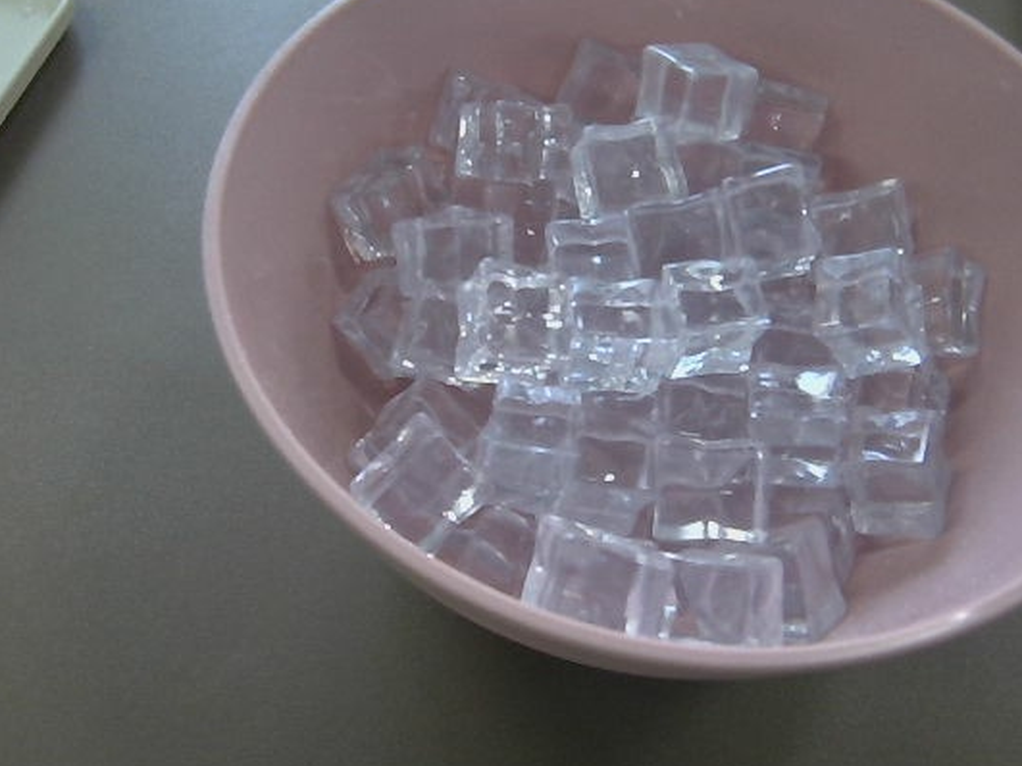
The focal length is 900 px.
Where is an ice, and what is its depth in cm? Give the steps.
Position in the image: (699, 89)
Edges: (640, 85), (753, 97)
Size in the image = √((753 - 640)² + (97 - 85)²) = 114 px
Physical size ≈ 3.6 cm
Distance from the camera = focal length · physical size / size in the image = 900 · 3.6 / 114 = 28.4 cm
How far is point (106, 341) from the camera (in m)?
0.30
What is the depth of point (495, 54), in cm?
28.9
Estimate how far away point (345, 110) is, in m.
0.27
